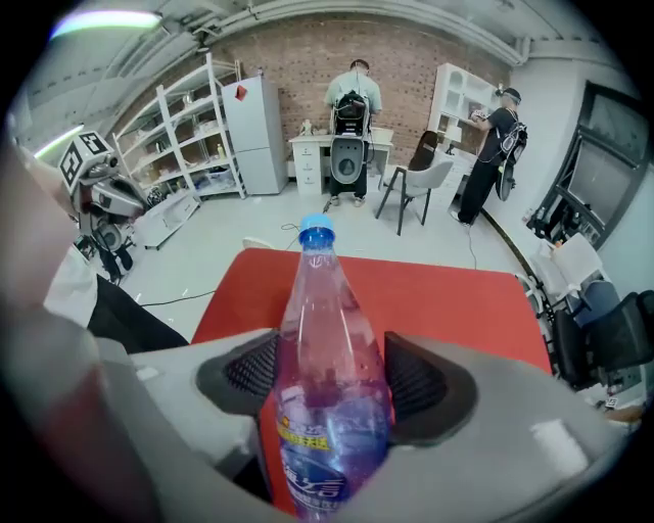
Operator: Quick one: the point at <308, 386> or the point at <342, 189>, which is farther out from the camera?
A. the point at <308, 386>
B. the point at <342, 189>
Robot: B
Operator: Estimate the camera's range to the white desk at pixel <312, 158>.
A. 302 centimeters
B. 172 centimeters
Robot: B
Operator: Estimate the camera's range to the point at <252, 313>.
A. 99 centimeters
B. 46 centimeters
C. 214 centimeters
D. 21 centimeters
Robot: D
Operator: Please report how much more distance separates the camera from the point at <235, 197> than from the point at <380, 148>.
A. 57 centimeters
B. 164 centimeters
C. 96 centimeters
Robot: A
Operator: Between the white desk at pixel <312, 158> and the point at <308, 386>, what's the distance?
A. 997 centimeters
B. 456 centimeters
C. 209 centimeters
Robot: C
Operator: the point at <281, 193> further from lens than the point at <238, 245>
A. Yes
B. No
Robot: A
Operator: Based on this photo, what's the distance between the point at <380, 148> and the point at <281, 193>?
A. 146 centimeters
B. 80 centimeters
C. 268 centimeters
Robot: A
